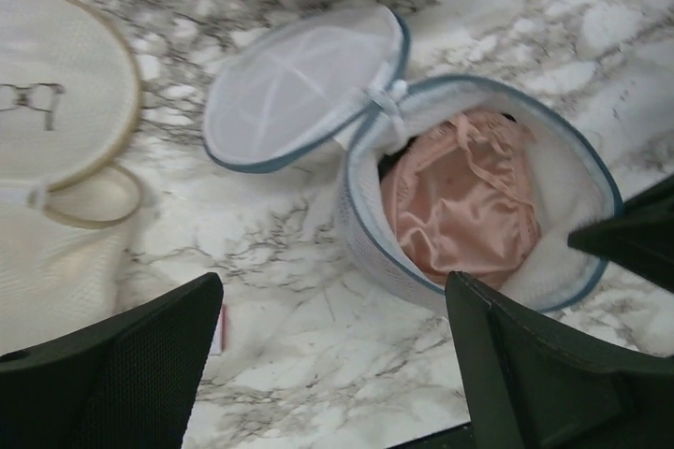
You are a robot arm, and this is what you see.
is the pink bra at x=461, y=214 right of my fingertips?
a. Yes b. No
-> a
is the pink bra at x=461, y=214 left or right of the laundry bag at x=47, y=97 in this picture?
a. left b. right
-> b
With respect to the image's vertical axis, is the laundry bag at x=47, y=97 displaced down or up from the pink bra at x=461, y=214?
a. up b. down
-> a
